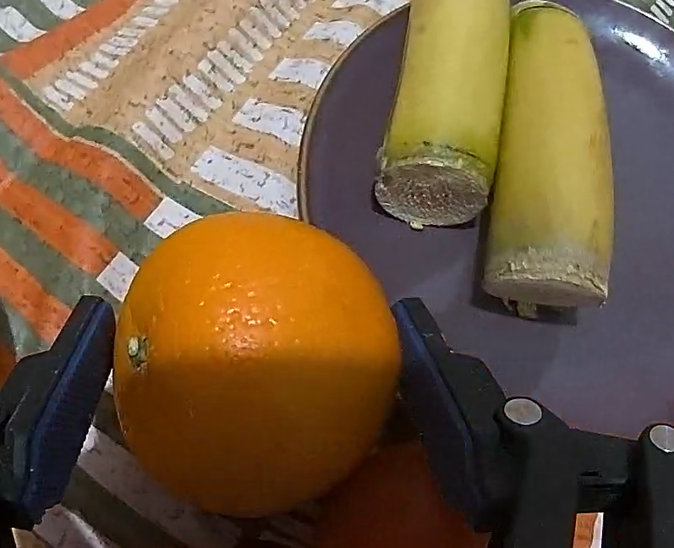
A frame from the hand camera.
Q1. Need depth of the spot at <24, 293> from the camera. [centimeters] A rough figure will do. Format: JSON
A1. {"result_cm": 14}

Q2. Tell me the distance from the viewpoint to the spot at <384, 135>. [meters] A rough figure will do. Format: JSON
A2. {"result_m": 0.17}

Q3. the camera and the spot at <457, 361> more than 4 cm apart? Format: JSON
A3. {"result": true}

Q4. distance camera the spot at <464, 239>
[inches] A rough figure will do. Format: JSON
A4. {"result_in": 6}

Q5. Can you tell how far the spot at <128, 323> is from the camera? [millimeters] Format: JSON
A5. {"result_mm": 99}

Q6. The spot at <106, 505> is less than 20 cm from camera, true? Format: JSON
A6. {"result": true}

